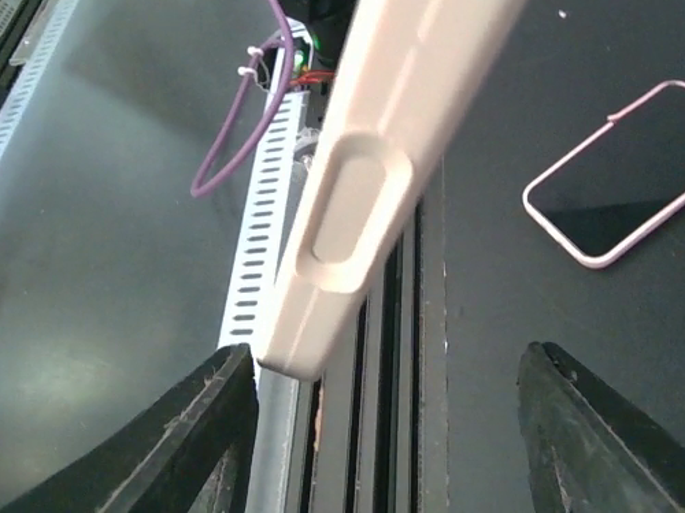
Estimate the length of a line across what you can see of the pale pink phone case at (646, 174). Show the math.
True size ≈ 8.0 cm
Edges: (604, 125), (677, 211)
Size in pixels = √((677 - 604)² + (211 - 125)²) = 113 px
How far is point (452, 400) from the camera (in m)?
0.334
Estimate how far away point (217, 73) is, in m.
0.568
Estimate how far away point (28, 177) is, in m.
0.575
